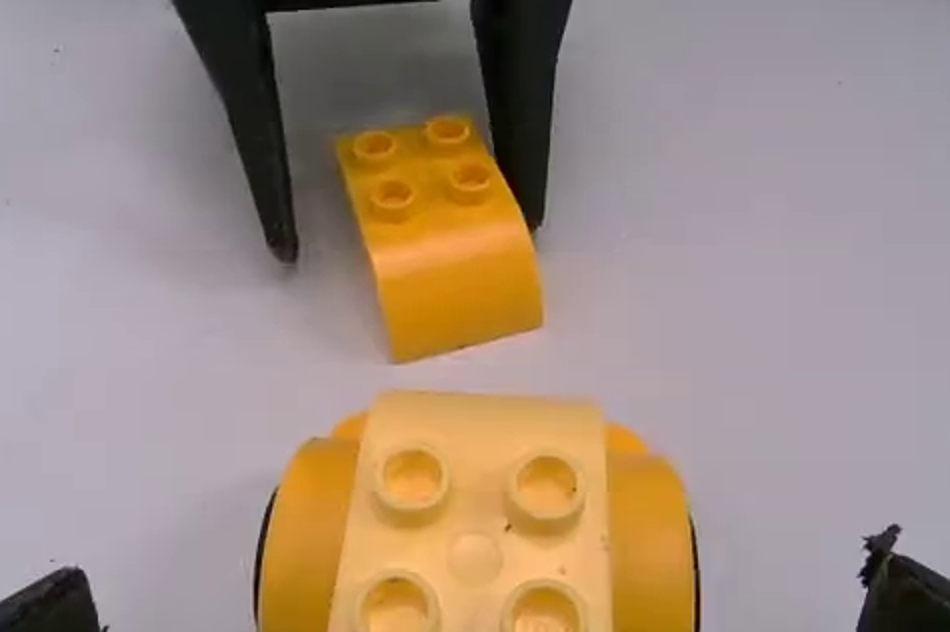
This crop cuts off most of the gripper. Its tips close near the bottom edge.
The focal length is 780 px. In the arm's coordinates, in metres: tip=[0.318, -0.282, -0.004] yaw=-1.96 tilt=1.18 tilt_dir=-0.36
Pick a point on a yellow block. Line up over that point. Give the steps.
Yellow block: at (439, 213)
Where the gripper would land: (479, 605)
Error right in the image ~ -0.009 m
Error up in the image ~ 0.084 m
Image right, in the arm's axes = (cos(yaw), sin(yaw)) = (cos(-1.96), sin(-1.96)) = (-0.379, -0.925)
Image up, in the arm's axes = (-sin(yaw), cos(yaw)) = (0.925, -0.379)
Move = error right * image right + error up * image up = -0.009 * (-0.379, -0.925) + 0.084 * (0.925, -0.379) = (0.081, -0.024) m
Goal = tip + move = (0.318, -0.282) + (0.081, -0.024) = (0.399, -0.306) m
Distance to move = sqrt(0.081**2 + (-0.024)**2) = 0.084 m
Lined up to begin with (within 0.02 m)? 0.084 >= 0.02, so no
